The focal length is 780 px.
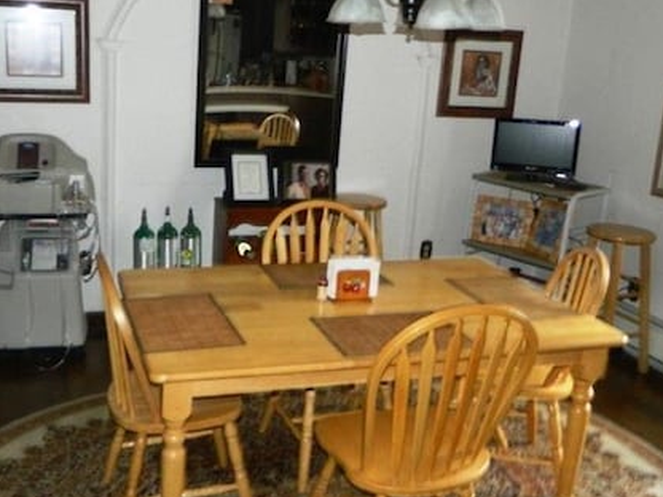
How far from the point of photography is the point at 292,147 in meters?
4.11

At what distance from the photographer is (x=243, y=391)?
2.04m

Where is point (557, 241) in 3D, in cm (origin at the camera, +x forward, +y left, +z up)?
(410, -115, 4)

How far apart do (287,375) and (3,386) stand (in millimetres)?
1788

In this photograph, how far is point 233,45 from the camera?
3.84 m

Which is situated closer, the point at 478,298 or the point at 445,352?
the point at 445,352

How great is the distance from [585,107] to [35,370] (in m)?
3.20

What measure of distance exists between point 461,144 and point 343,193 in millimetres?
756

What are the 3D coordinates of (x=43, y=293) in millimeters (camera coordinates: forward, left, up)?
(3447, 1293, -205)

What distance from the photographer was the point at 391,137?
4.30m

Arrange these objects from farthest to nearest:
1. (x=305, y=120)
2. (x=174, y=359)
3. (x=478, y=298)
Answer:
(x=305, y=120) → (x=478, y=298) → (x=174, y=359)

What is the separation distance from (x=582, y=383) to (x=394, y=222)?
210 centimetres

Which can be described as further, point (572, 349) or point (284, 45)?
point (284, 45)

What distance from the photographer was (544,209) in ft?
13.8

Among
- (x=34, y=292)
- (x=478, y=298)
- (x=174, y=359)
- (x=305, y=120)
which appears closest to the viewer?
(x=174, y=359)

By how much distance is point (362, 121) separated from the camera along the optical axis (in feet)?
13.8

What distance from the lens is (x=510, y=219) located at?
4.32 metres

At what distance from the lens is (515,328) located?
240 centimetres

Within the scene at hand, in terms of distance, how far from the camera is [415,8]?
90.7 inches

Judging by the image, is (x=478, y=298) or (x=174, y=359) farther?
(x=478, y=298)

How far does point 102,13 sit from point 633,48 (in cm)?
268

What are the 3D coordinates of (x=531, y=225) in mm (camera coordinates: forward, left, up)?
(4271, -1067, 127)

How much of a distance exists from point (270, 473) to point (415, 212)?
6.76ft
